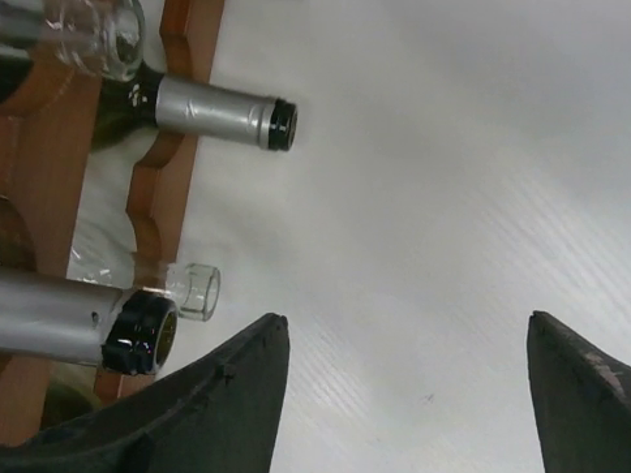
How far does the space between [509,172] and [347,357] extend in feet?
0.478

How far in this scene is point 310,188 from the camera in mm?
337

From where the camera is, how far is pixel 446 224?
0.325 meters

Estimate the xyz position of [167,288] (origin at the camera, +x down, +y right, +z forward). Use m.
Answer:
(0.027, -0.075, 0.310)

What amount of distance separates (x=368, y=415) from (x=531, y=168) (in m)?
0.175

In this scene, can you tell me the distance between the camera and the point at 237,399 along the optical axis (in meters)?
0.106

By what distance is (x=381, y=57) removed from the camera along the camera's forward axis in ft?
1.093

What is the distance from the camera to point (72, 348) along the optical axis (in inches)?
7.55

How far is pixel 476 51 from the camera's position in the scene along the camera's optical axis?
32.5 cm

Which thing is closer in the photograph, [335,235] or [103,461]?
[103,461]

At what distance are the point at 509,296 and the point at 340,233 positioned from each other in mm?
106

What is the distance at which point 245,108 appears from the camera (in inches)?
11.75

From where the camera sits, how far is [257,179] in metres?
0.342

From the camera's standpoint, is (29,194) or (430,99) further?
(430,99)

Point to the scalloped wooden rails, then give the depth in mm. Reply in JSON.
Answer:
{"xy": [21, 153], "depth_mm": 202}

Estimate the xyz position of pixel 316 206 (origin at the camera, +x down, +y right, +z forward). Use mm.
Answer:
(-18, 2, 337)

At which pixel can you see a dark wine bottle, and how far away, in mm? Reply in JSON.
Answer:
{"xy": [14, 315], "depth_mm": 194}

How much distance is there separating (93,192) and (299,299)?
12.2 centimetres

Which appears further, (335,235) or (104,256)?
(335,235)
